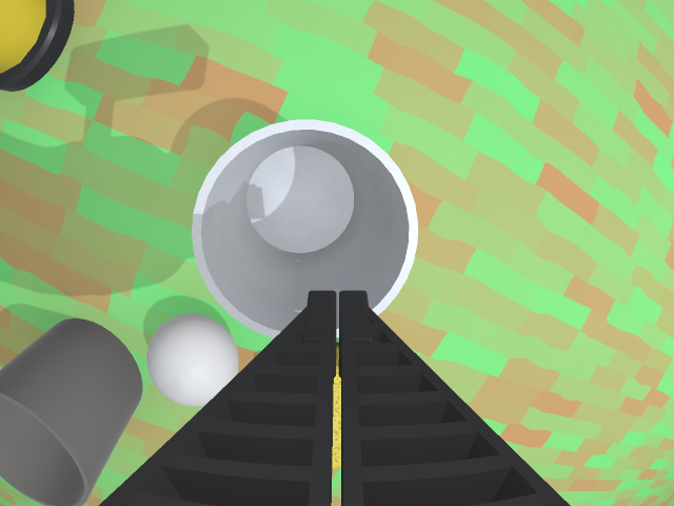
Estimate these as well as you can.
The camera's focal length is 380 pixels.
- What's the depth to the ball at 192,358?
Options: 185 millimetres | 108 millimetres | 63 millimetres | 318 millimetres
- 185 millimetres
- What's the depth to point 658,235?
Options: 58 millimetres | 27 millimetres | 264 millimetres | 124 millimetres
- 264 millimetres
- What's the depth to point 0,260?
Options: 81 millimetres | 207 millimetres | 129 millimetres
- 207 millimetres
- What's the depth to point 495,395?
Options: 277 millimetres | 156 millimetres
- 277 millimetres
- What's the depth to point 41,59?
Options: 568 millimetres | 307 millimetres | 166 millimetres | 90 millimetres
- 166 millimetres
- What's the depth to the mug at 302,222?
Options: 56 millimetres | 112 millimetres | 446 millimetres | 223 millimetres
- 223 millimetres
- Estimate the distance that separates the mug at 302,222 and the ball at 192,358.
Options: 100 millimetres | 47 millimetres | 213 millimetres
- 100 millimetres
